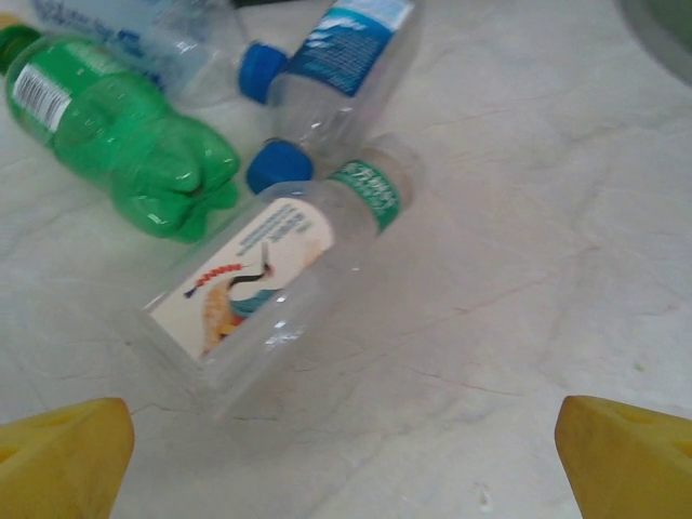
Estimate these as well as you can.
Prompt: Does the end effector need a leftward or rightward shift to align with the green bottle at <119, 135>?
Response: Left.

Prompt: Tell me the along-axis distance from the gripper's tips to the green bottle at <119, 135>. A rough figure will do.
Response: Around 13cm.

